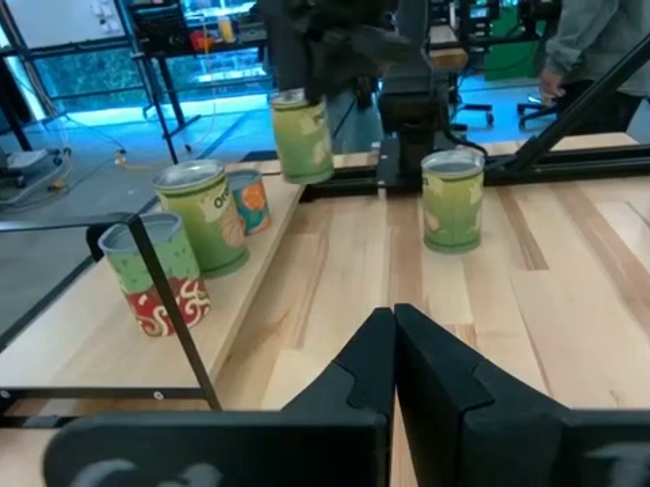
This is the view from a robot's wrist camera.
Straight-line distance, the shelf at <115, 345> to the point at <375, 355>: thirty-five centimetres.
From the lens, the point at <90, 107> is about three hundred ninety-two centimetres away.
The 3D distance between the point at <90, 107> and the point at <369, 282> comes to four hundred twenty-two centimetres.
